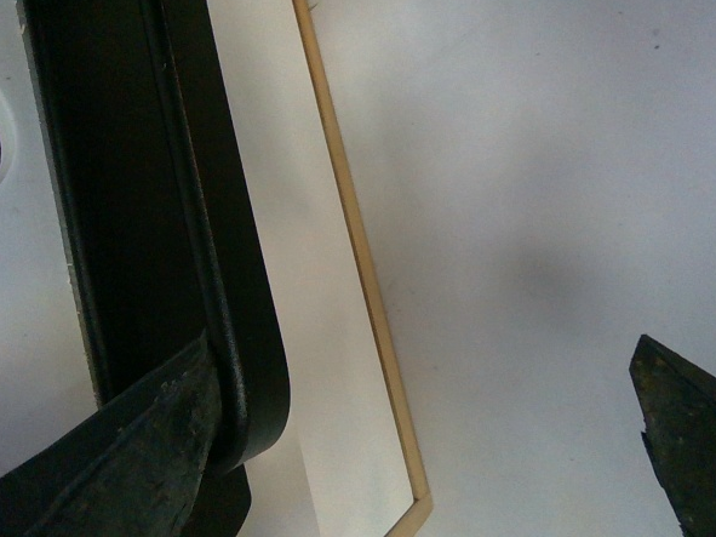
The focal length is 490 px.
(1) Along the gripper frame's vertical axis, how far is the handle at <177, 198> from where the gripper points?
Solution: 0.033 metres up.
(2) How far forward of the tool tip is the handle at <177, 198>, along the tool axis?
Solution: 0.007 metres.
(3) Does the handle at <177, 198> lie on the left-hand or right-hand side of the gripper?
Solution: Left.
